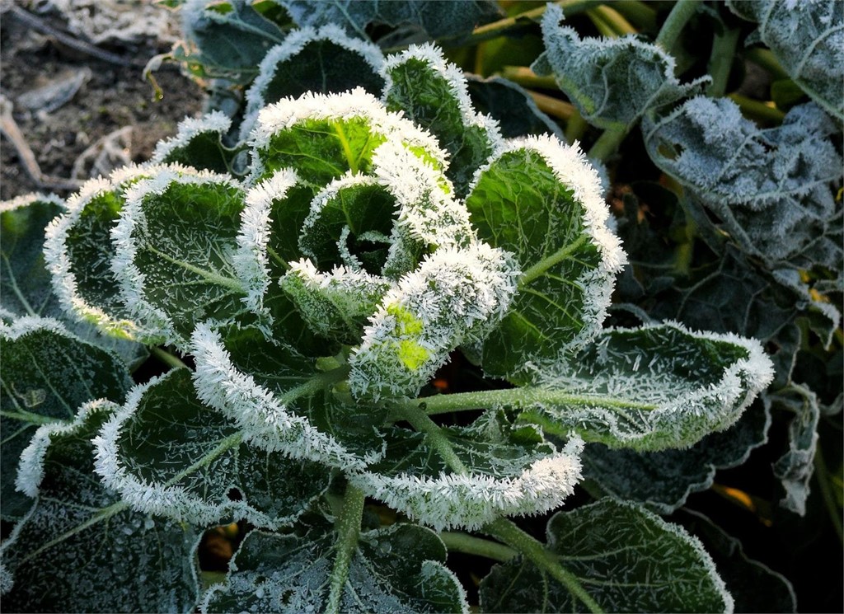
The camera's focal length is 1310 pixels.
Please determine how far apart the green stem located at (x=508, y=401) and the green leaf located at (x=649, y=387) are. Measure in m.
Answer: 0.069m
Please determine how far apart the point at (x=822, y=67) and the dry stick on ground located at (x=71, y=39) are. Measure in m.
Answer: 0.537m
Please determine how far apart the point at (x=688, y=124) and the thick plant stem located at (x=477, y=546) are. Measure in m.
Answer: 0.264m
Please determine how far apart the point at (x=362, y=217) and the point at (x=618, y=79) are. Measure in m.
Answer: 0.219m
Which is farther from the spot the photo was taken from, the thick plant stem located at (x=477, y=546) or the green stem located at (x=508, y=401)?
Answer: the thick plant stem
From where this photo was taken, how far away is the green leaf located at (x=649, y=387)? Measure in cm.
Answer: 62.7cm
